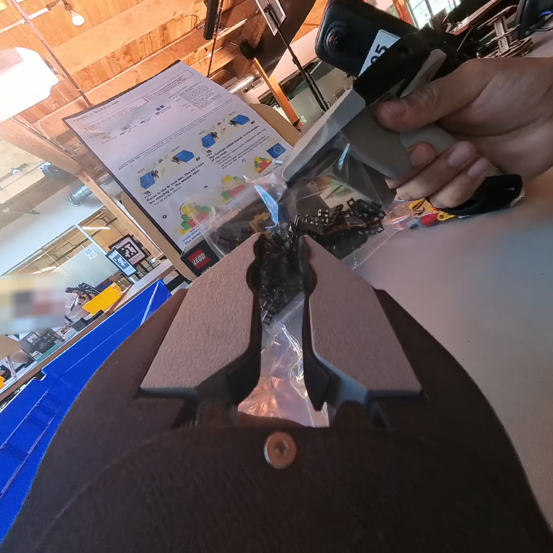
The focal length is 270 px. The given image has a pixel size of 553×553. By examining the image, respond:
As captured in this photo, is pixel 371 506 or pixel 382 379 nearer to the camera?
pixel 371 506

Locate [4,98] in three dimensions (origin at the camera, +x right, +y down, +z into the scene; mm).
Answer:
(-2361, -1563, 2325)

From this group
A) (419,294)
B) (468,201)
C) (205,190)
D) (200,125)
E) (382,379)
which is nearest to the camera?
(382,379)

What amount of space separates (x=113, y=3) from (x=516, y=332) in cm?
513.5

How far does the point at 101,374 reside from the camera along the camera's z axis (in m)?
0.07

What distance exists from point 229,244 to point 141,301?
33.4cm

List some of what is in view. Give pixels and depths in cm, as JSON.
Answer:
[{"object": "grey table", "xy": [484, 305], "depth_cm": 17.0}, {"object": "instruction sheet", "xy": [185, 145], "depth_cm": 49.0}, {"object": "black lego box", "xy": [200, 260], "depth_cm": 32.5}]

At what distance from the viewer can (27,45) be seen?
9.896ft

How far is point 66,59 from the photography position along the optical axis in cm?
334.8

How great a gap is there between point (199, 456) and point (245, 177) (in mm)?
475

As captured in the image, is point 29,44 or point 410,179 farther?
point 29,44

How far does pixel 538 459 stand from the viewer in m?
0.11

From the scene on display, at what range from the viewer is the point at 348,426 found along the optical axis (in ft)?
0.19

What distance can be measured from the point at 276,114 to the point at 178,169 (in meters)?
0.23

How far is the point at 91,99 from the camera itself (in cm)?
450.5

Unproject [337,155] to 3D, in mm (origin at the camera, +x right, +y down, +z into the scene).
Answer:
(37, -74, 158)

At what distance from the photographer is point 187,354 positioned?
7.4 cm

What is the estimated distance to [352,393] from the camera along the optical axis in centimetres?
6.6
